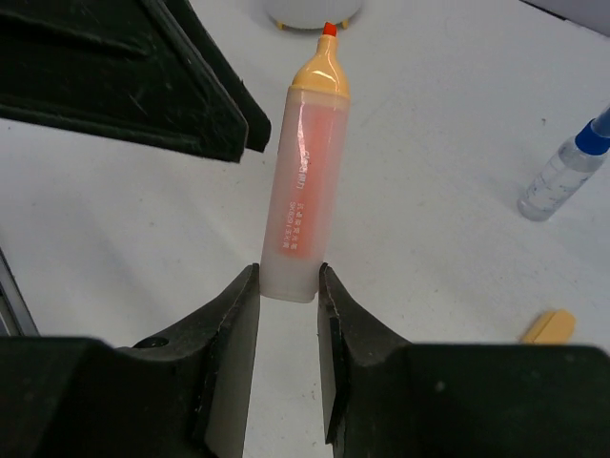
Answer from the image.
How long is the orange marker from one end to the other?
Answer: approx. 102 mm
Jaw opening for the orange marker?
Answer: approx. 23 mm
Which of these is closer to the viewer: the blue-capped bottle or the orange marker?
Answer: the orange marker
